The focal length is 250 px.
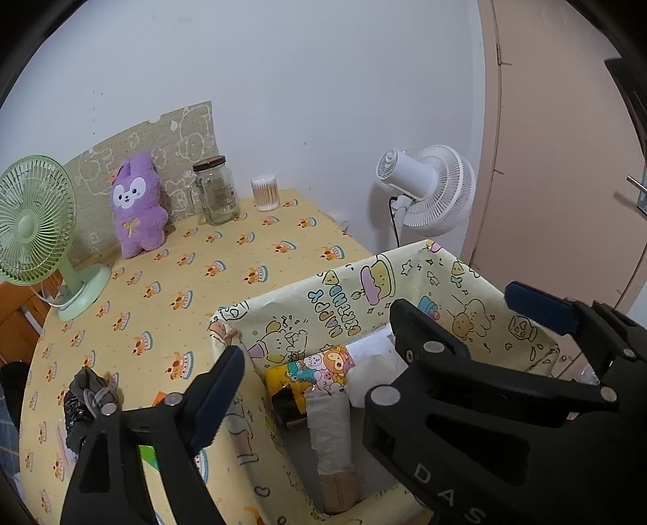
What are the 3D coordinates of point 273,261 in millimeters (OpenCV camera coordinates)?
(-81, -32, 372)

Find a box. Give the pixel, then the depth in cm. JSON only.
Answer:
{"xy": [404, 278], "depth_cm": 21.5}

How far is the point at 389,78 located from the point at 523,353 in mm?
801

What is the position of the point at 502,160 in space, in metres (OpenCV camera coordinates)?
(0.747, -0.520, 0.767)

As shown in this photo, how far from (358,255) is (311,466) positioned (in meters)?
0.292

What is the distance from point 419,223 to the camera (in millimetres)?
655

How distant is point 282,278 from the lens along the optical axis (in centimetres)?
34.0

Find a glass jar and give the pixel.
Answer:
(216, 190)

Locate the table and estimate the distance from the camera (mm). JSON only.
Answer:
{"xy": [226, 258], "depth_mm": 391}

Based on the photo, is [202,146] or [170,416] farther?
[202,146]

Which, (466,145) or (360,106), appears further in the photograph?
(466,145)

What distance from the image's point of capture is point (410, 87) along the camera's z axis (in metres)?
0.597

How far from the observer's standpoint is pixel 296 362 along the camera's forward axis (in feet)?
0.654

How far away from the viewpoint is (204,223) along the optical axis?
1.688 ft

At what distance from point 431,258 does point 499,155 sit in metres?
0.997

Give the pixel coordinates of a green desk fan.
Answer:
(32, 226)

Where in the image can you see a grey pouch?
(90, 393)

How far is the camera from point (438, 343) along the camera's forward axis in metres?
0.077

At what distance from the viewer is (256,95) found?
1.508 feet

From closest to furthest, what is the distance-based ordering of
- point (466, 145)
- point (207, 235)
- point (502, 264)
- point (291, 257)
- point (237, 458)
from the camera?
point (237, 458), point (291, 257), point (207, 235), point (466, 145), point (502, 264)

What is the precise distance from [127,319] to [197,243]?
0.209 meters

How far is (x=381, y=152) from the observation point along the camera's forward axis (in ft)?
2.329

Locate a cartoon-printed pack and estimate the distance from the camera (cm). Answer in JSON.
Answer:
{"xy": [323, 367], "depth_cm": 19.3}
